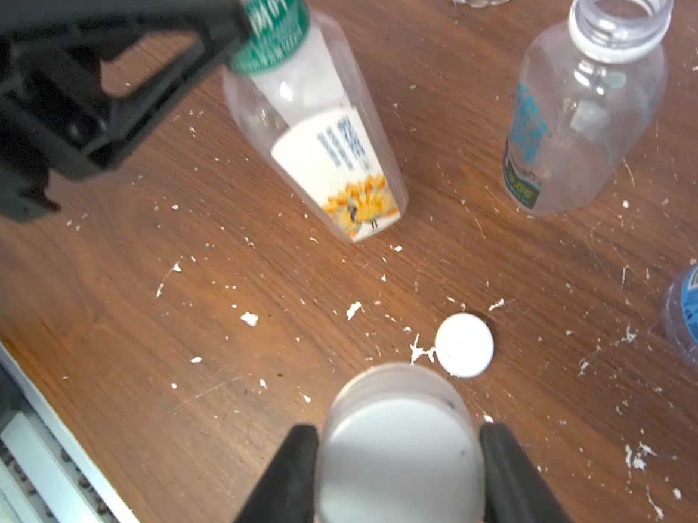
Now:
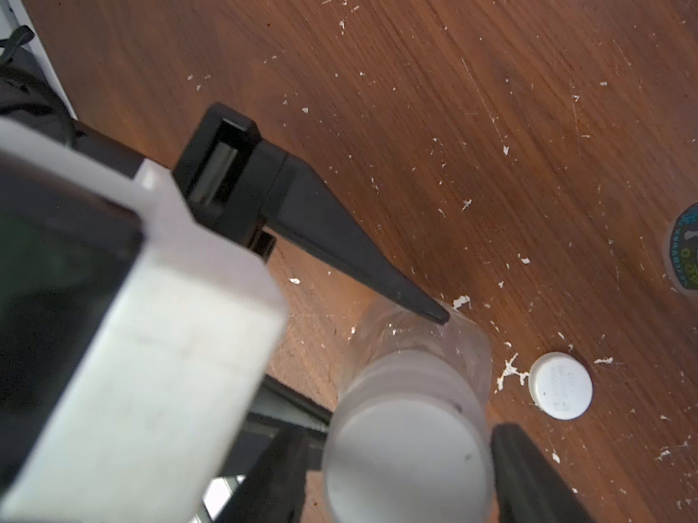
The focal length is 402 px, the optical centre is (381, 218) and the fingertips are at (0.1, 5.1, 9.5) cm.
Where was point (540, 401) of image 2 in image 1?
[452, 368]
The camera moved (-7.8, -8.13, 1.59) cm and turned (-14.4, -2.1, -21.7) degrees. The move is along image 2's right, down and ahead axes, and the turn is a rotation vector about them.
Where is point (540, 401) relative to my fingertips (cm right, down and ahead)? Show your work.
In image 1: (452, 368)
Lens distortion: small
Corrected for the turn = (452, 368) rotated by (14.4, 2.1, 21.7) degrees = (423, 280)
Parallax in y = 280 - 401 = -121 px
Pixels from centre = 280 - 218 = 62 px
Depth = (focal length * move down - pixels from centre * move ahead) / parallax = (402 * (-8.13) - 62 * 1.59) / (-121) = (-3268.26 - 98.58) / (-121) = -3366.84 / (-121) = 27.8 cm
Right of the camera ≈ 11.0 cm
Down from the camera ≈ 11.8 cm
From the fingertips = (right, down, depth) - fingertips = (11.0, 11.8, 27.8) - (0.1, 5.1, 9.5) = (10.9, 6.7, 18.3) cm
Between the fingers? no
